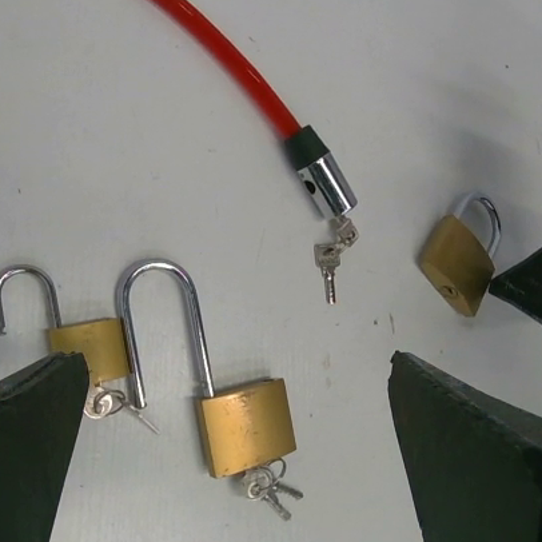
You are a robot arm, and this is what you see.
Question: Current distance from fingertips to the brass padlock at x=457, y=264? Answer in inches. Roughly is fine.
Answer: 12

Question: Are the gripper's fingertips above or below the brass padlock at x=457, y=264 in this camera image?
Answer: below

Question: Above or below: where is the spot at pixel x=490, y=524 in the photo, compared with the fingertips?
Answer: below

